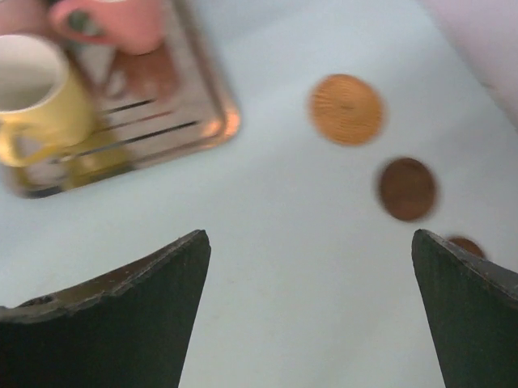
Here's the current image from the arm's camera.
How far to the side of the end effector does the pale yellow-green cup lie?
It's 29.6 centimeters left.
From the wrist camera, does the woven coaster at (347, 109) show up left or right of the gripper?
It's right for the woven coaster at (347, 109).
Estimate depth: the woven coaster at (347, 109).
Close to 48.3 centimeters.
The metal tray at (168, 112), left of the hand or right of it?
The answer is left.
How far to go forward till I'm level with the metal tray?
Approximately 27.2 centimeters.
